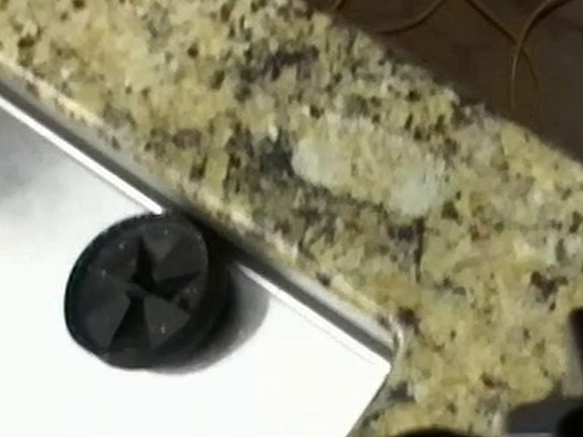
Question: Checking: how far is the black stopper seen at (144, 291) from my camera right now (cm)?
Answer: Its depth is about 58.7 centimetres.

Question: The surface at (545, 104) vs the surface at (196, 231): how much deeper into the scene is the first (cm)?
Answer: Approximately 73.9 centimetres.

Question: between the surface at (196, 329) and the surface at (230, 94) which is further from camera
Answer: the surface at (196, 329)

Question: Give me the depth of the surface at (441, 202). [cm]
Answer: Roughly 40.5 centimetres from the viewpoint.

